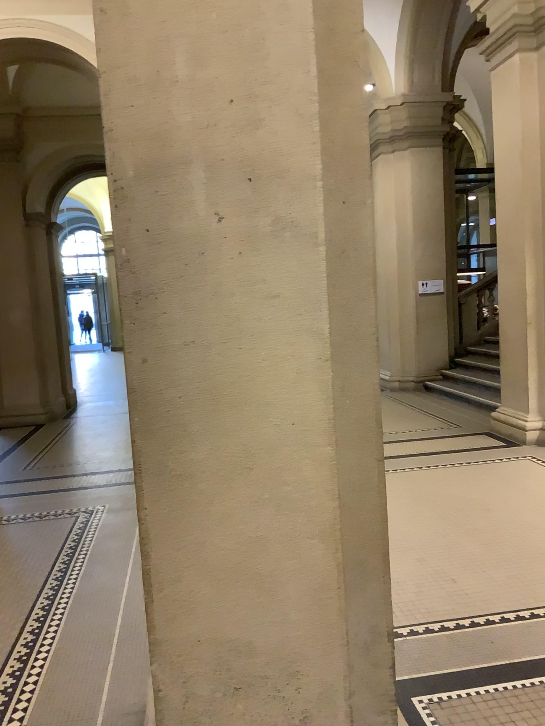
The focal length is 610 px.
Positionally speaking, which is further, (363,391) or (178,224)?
(363,391)

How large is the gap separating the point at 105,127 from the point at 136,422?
738 mm

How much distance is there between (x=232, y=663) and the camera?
1629 mm

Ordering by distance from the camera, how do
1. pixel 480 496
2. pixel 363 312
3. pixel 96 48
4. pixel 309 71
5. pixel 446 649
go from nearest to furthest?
pixel 96 48, pixel 309 71, pixel 363 312, pixel 446 649, pixel 480 496

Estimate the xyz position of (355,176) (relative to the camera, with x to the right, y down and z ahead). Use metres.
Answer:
(0.24, -0.51, 1.74)

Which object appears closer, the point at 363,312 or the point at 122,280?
the point at 122,280

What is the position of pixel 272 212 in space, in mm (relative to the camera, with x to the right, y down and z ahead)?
(3, -364, 1549)

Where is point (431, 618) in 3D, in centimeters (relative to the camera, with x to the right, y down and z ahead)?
(79, 129, 297)

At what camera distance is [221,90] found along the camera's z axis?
1.51 m

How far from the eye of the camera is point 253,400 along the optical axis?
5.18 feet

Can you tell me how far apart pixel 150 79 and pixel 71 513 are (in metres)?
4.02

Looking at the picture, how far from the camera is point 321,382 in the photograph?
1.60 m

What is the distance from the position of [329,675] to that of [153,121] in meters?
1.54

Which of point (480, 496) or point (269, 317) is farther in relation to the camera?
point (480, 496)

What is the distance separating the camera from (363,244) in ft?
5.69

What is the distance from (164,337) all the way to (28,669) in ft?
6.86

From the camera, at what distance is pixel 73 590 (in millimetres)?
3539

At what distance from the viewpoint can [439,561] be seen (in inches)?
141

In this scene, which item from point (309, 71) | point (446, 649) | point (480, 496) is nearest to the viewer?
point (309, 71)

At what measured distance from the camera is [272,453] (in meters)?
1.60

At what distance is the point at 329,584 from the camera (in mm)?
1655

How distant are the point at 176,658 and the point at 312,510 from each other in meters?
0.53

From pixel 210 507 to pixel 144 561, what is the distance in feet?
0.71
